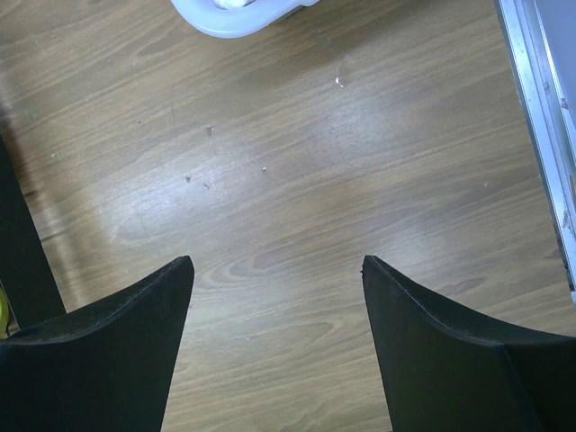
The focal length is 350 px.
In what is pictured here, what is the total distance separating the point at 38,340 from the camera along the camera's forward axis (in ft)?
0.22

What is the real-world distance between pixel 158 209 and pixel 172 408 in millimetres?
208

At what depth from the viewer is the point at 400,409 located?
3.96 inches

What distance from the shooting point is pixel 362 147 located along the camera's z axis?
0.965ft

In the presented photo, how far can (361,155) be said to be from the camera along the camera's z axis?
29.5cm

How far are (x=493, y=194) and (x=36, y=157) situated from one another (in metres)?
0.42

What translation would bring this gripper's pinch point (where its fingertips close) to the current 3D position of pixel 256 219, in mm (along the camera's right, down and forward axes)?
(-25, -18, 169)

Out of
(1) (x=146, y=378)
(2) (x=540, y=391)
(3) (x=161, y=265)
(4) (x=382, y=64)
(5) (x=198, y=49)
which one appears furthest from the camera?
(3) (x=161, y=265)

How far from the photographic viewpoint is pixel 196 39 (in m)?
0.30

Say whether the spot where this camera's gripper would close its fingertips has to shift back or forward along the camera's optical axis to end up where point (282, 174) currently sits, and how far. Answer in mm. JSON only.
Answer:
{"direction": "forward", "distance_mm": 159}

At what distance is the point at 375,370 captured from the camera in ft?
1.06

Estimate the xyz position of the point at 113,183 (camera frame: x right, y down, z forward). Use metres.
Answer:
(-0.168, -0.033, 0.333)

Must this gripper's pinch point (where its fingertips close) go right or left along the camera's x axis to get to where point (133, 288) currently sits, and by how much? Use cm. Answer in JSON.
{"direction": "left", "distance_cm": 4.2}

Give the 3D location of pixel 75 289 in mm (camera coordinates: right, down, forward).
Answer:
(-221, 73, 358)

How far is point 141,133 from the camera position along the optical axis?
1.054ft

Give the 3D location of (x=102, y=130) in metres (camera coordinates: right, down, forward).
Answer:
(-0.176, -0.081, 0.327)

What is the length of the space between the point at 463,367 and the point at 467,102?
267 millimetres

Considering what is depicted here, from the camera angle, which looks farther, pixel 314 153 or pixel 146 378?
pixel 314 153

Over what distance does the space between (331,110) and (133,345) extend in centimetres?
24.7

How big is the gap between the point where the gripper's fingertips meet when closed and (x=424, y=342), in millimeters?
77

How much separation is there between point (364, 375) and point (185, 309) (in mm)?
242

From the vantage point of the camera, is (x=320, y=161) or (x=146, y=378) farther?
(x=320, y=161)

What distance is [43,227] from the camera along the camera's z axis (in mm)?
353

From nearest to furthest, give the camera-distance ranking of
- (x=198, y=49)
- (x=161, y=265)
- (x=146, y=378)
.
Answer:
(x=146, y=378) < (x=198, y=49) < (x=161, y=265)

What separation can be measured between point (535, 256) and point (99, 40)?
0.42m

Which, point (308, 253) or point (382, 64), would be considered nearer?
point (382, 64)

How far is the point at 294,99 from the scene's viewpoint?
0.30 meters
